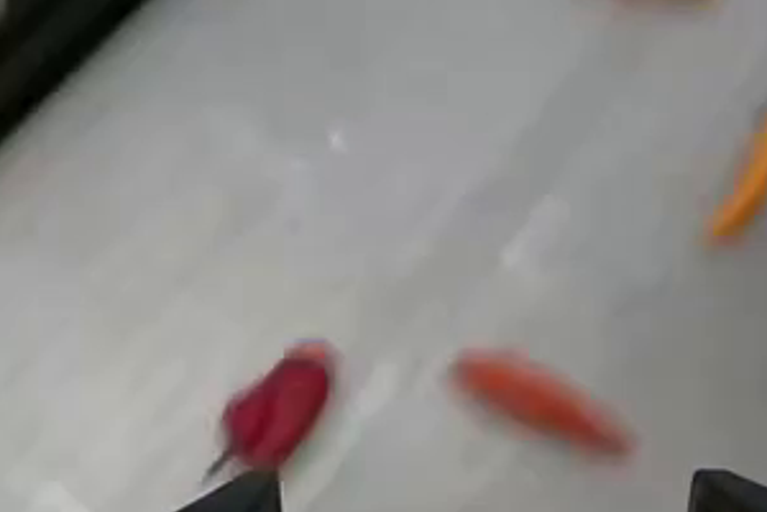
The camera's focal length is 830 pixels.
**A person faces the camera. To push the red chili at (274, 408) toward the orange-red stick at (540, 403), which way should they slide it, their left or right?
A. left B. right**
A

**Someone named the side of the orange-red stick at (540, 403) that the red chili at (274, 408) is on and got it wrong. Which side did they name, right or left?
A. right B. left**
A

